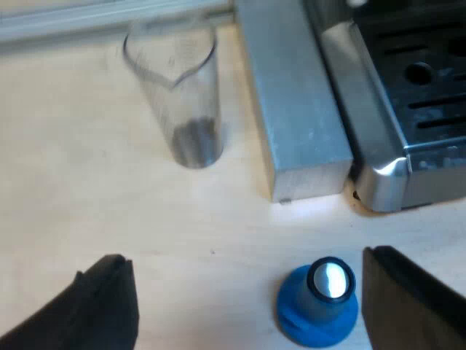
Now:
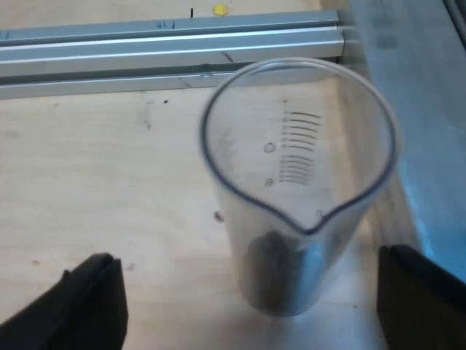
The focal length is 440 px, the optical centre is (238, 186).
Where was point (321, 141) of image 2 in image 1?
[225, 66]
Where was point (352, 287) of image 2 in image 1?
[244, 151]
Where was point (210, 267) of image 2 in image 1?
[155, 149]
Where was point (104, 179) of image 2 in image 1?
[80, 104]
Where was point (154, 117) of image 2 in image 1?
[110, 59]
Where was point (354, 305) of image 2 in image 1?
[245, 161]
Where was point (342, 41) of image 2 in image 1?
out of view
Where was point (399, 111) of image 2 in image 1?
[259, 37]
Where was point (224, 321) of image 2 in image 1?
[166, 178]
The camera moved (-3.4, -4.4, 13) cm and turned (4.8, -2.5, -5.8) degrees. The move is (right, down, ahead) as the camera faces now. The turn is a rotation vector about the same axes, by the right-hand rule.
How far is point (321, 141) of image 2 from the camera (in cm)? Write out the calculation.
In image 1: (225, 66)
Lens distortion: small
Without the rotation = (225, 66) rotated by (-4.8, 2.5, 5.8) degrees = (254, 105)
Shift in x = 254 − 321 = -67 px
Pixels from centre = 254 − 238 = 16 px
Depth = (focal length × move right − pixels from centre × move ahead) ÷ shift = (440 × (-3.4) − 16 × 13) ÷ (-67) = (-1496 − 208) ÷ (-67) = -1704 ÷ (-67) = 25.4 cm
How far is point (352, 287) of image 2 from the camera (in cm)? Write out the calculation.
In image 1: (244, 151)
Lens distortion: small
Without the rotation = (244, 151) rotated by (-4.8, 2.5, 5.8) degrees = (265, 190)
Shift in y = 190 − 287 = -97 px
Pixels from centre = 190 − 186 = 4 px
Depth = (focal length × move down − pixels from centre × move ahead) ÷ shift = (440 × (-4.4) − 4 × 13) ÷ (-97) = (-1936 − 52) ÷ (-97) = -1988 ÷ (-97) = 20.5 cm
